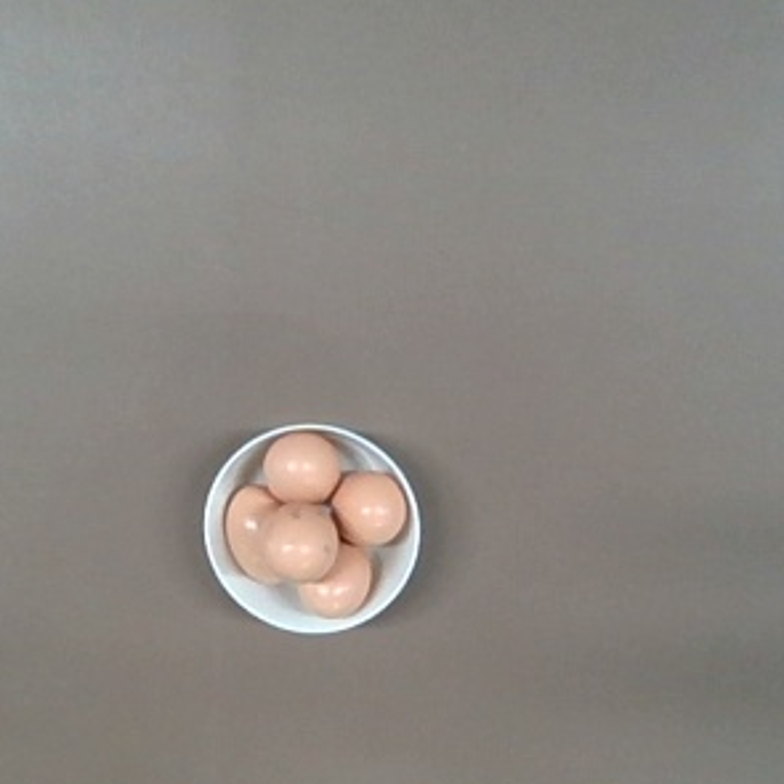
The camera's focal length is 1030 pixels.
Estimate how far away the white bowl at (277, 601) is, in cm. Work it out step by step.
True span ≈ 12.0 cm
Opposite edges: (205, 528), (418, 528)
Span in pixels = 418 - 205 = 213 px
Depth = focal length · true span / span in pixels = 1030 · 12.0 / 213 = 58.0 cm
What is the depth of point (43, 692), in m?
0.651
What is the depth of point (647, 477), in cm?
59.2
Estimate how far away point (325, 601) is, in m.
0.565
